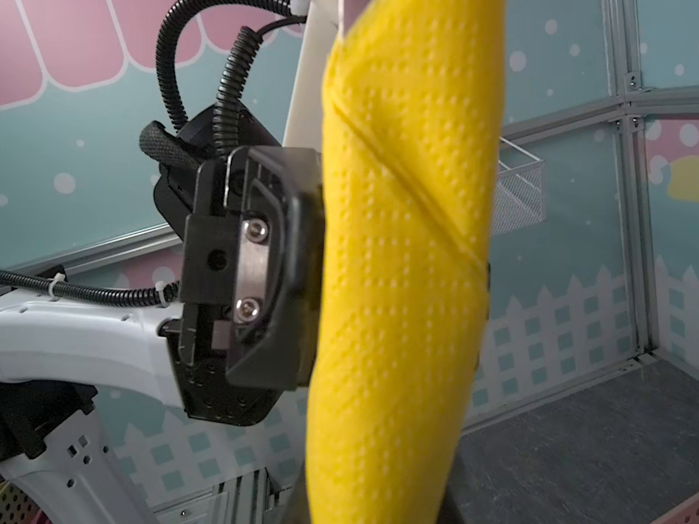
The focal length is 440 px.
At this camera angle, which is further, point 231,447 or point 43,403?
point 231,447

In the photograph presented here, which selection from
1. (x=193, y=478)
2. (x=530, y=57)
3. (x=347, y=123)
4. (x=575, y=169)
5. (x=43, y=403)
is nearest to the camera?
(x=347, y=123)

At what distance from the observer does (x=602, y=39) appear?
2.204 ft

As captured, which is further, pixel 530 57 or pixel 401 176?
pixel 530 57

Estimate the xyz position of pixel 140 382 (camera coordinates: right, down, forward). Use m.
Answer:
(-0.126, 0.067, 0.282)

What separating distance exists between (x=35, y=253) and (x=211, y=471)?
0.421 meters

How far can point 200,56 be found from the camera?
608mm

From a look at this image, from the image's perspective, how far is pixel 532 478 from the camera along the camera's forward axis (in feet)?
2.049

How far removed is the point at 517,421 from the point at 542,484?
0.121 meters

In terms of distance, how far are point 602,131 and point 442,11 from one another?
2.649ft

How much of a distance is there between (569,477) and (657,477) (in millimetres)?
105

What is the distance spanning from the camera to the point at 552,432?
0.683 m

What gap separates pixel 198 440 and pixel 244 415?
1.900 feet

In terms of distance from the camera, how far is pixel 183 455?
767 mm

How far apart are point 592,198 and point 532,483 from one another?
0.442 metres

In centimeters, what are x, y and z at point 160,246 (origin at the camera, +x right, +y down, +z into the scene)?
(-26.8, -2.3, 64.6)

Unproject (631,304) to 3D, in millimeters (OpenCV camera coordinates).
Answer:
(529, 73, 809)

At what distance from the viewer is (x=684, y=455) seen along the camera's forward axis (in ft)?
1.918

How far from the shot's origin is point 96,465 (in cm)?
39.3

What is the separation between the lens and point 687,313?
72.0 cm

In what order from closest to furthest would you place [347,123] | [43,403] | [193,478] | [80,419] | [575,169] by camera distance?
1. [347,123]
2. [43,403]
3. [80,419]
4. [575,169]
5. [193,478]

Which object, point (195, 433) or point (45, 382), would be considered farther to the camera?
point (195, 433)

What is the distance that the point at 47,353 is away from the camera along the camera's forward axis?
313 mm
